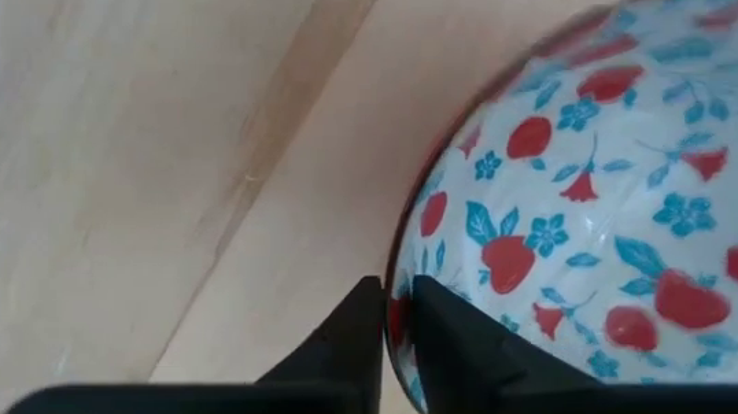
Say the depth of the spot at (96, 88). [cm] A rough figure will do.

12 cm

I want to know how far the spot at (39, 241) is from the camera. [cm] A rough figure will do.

13 cm

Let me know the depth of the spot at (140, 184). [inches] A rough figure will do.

5 in

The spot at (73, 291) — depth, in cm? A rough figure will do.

13 cm

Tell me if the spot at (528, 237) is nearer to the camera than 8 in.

yes

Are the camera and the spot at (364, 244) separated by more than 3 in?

yes

